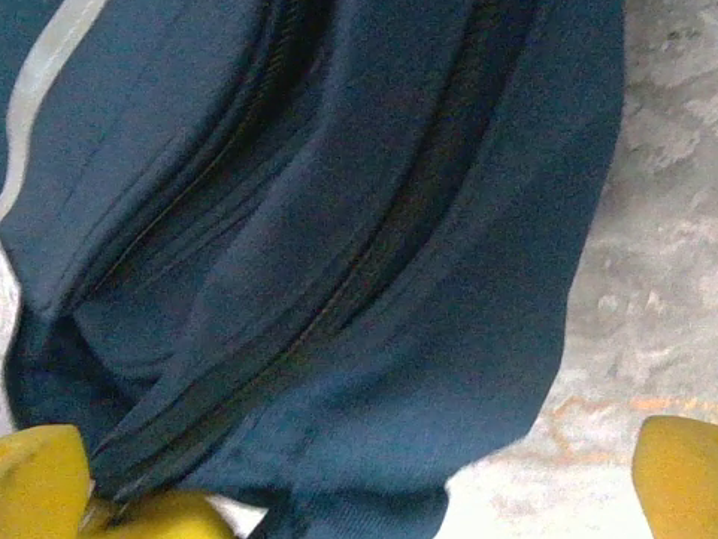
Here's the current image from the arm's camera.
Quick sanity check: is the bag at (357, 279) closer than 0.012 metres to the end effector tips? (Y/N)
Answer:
N
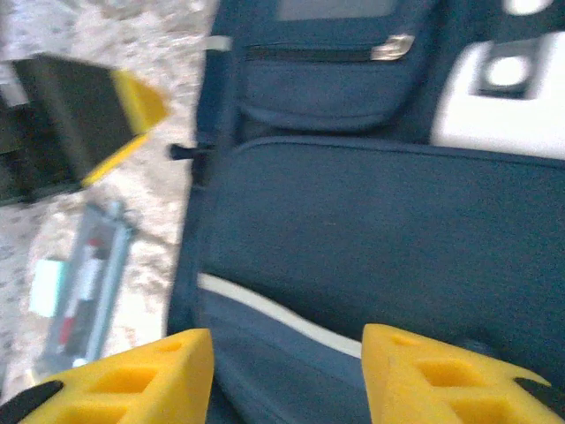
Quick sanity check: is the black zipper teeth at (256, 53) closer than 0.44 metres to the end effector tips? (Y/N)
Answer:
Y
